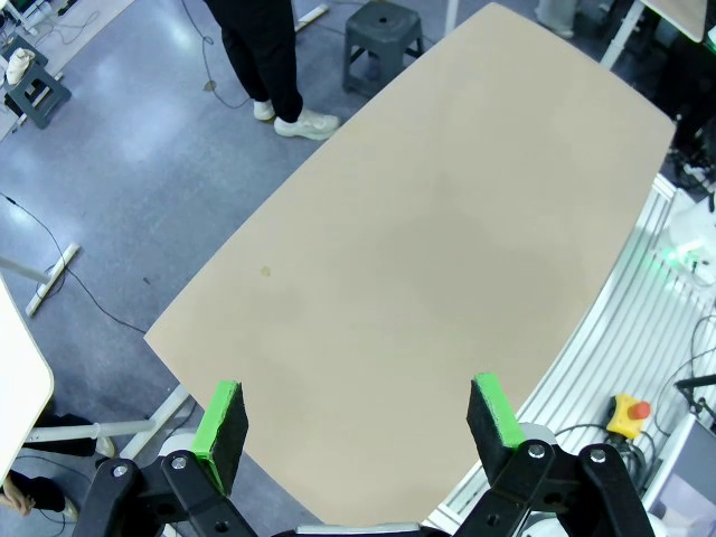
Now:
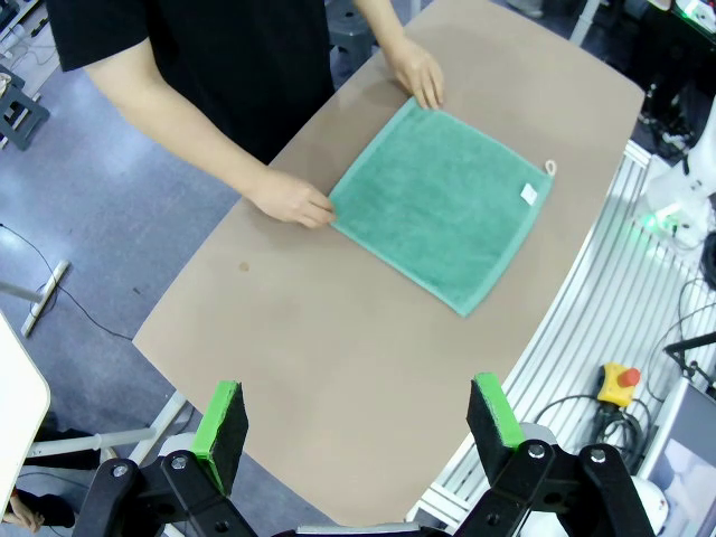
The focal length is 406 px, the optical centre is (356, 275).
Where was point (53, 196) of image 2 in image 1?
[68, 177]
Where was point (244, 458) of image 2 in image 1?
[243, 458]
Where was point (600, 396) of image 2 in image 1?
[609, 427]
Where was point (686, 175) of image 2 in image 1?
[711, 212]
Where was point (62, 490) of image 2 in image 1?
[54, 474]
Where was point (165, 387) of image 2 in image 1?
[167, 380]
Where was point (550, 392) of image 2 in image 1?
[561, 420]
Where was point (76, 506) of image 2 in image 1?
[67, 490]
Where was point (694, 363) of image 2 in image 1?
[702, 399]
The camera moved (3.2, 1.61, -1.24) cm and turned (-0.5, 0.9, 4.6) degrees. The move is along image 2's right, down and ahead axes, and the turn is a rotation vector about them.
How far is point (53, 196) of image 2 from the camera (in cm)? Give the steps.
In image 1: (68, 177)
Lens distortion: too large to triangulate
Estimated depth ≈ 191.1 cm
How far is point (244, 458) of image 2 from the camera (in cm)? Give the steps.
In image 1: (243, 458)
Lens distortion: too large to triangulate
Estimated depth ≈ 148.3 cm
